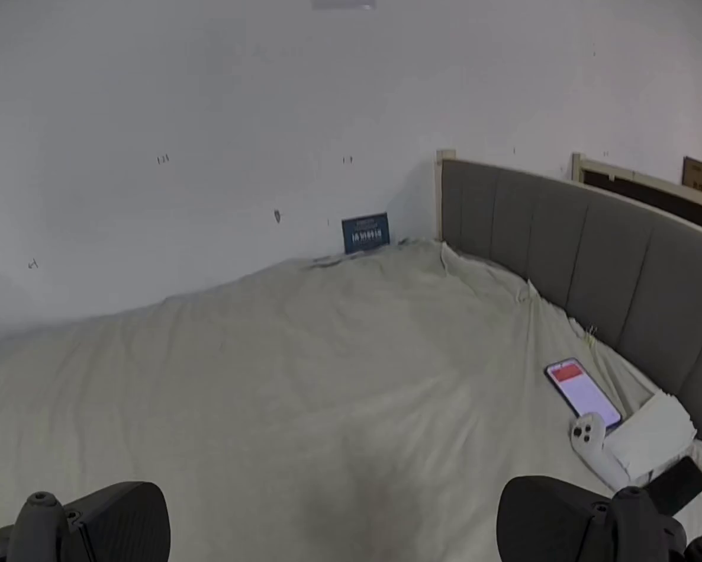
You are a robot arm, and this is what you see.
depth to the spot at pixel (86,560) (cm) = 3.9
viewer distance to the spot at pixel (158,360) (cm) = 70.0
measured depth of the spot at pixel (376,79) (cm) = 104.4
